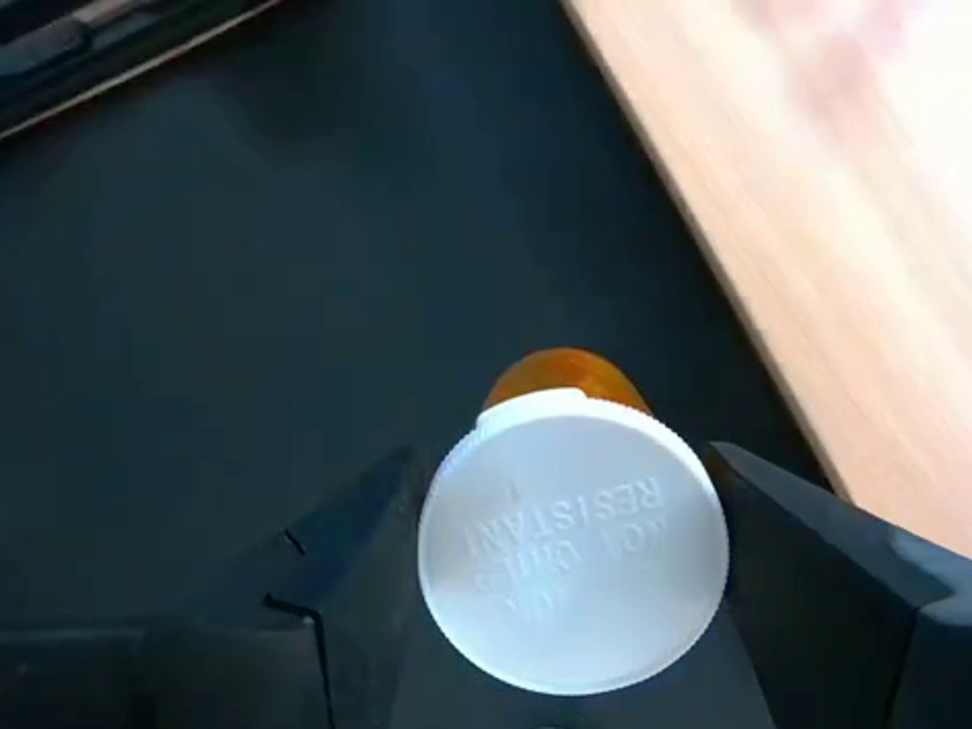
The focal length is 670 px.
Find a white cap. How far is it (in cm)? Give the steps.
Position in the image: (573, 528)
Edges: (427, 496), (719, 597)
Apparent span = √((719 − 427)² + (597 − 496)²) = 309 px
True span ≈ 4.3 cm
Depth = focal length × true span ÷ apparent span = 670 × 4.3 ÷ 309 = 9.3 cm
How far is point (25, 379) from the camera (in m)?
0.324
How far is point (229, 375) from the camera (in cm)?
31.1
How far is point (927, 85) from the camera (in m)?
0.244
